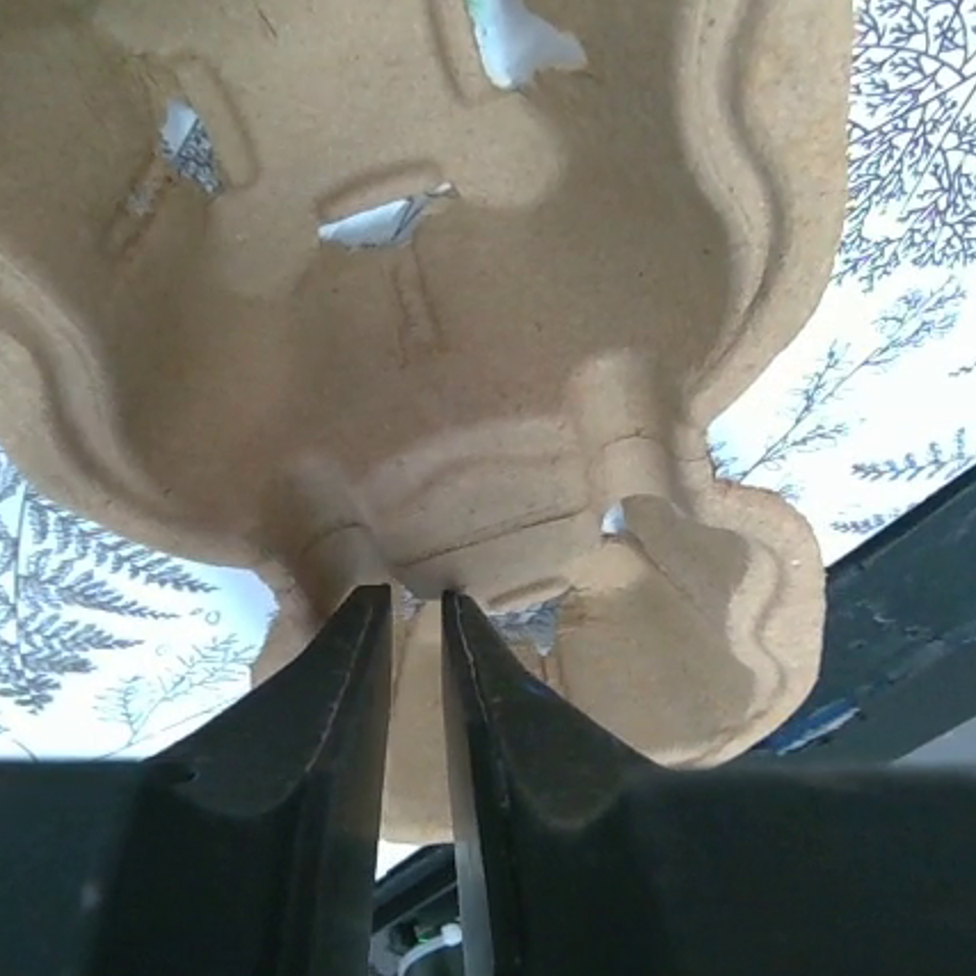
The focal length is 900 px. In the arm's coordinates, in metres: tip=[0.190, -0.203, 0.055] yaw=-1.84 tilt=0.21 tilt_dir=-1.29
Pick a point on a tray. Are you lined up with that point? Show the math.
Tray: at (396, 243)
Spot straight below the gripper: (381, 451)
Gap right in the picture ~ 0.003 m
Gap up in the picture ~ 0.048 m
Picture right, in the arm's axes = (cos(yaw), sin(yaw)) = (cos(-1.84), sin(-1.84)) = (-0.266, -0.964)
Picture up, in the arm's axes = (-sin(yaw), cos(yaw)) = (0.964, -0.266)
Move = gap right * picture right + gap up * picture up = 0.003 * (-0.266, -0.964) + 0.048 * (0.964, -0.266) = (0.045, -0.016) m
New position = tip + move = (0.190, -0.203) + (0.045, -0.016) = (0.235, -0.219) m
Length of the move = sqrt(0.045**2 + (-0.016)**2) = 0.048 m
Lined up (within 0.02 m)? 0.048 >= 0.02, so no
